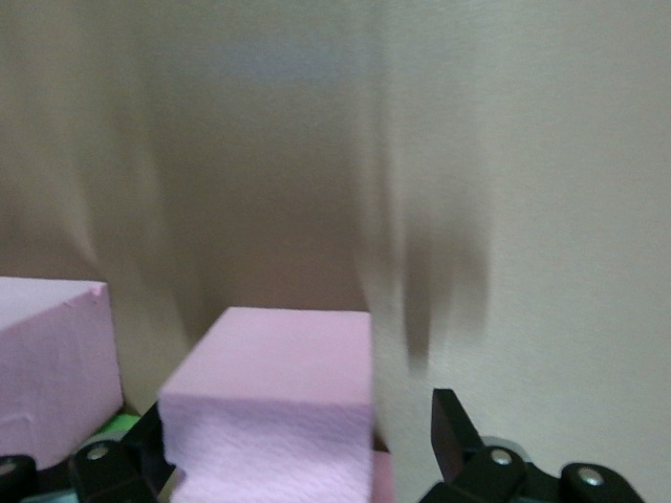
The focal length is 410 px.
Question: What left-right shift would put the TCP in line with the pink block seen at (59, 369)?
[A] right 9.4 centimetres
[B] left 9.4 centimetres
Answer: B

